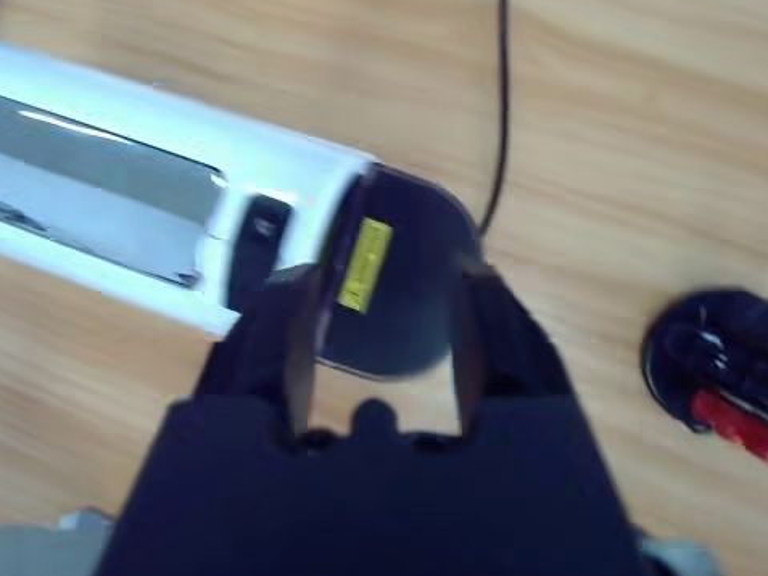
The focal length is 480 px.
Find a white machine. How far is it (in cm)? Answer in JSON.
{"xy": [168, 201], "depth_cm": 18.8}
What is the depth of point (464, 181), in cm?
38.7
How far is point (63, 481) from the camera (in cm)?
46.4
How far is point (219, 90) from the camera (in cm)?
40.4
